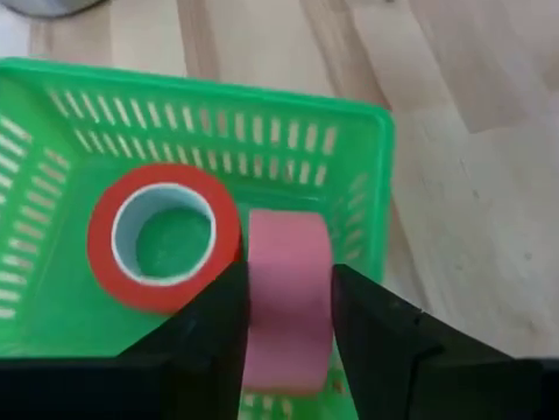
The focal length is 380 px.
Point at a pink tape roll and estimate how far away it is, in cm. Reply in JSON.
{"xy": [290, 256], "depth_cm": 10.8}
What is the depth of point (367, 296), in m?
0.083
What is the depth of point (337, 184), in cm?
16.3
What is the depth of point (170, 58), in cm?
21.2
